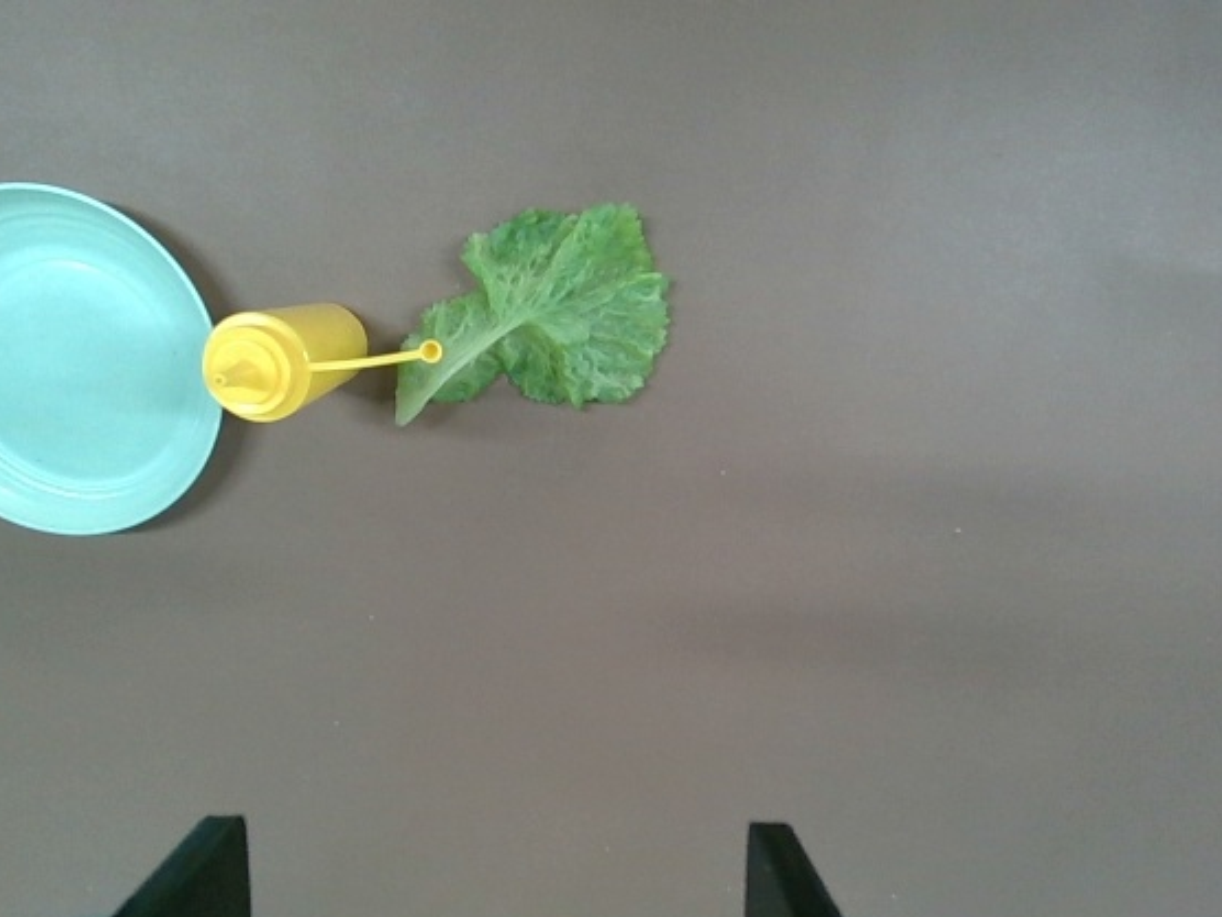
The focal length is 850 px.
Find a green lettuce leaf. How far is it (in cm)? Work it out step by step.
Location: (563, 317)
Endpoints: (422, 321), (665, 297)
Size in the image = sqrt((665 - 422)^2 + (321 - 297)^2) = 244 px
True size ≈ 13.9 cm
Depth = focal length * true size / size in the image = 850 * 13.9 / 244 = 48.4 cm
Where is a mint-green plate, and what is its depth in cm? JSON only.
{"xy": [40, 330], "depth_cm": 49.8}
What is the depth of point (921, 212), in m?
0.48
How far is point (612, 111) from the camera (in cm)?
46.6
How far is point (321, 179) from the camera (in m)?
0.48
